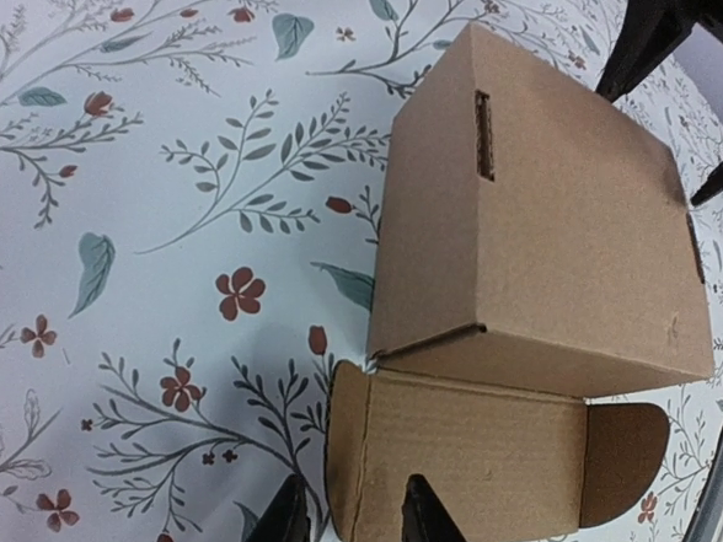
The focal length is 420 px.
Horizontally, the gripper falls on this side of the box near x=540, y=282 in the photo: left
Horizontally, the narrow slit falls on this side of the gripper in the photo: right
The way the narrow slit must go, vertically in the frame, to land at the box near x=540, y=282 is down.
